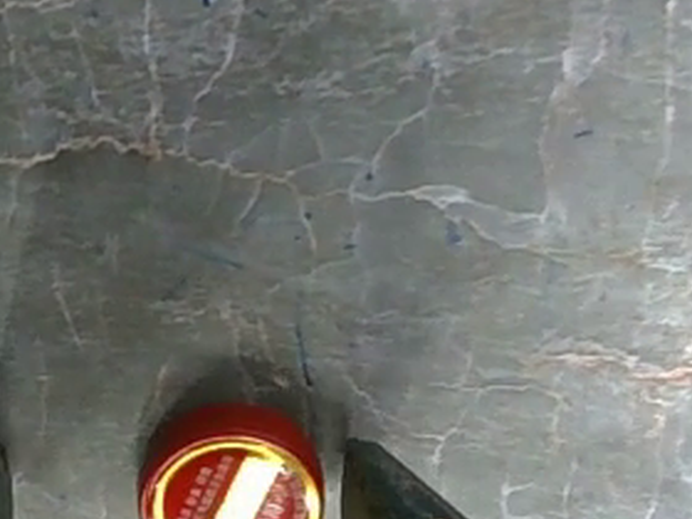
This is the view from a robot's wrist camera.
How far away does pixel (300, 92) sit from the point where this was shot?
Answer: 12.8 centimetres
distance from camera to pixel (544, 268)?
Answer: 14.3 centimetres
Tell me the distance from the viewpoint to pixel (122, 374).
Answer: 14.0 centimetres
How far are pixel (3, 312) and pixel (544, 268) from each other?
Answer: 7.0 centimetres
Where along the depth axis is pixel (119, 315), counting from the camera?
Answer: 13.6 centimetres
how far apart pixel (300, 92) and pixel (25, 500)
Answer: 7.0 centimetres
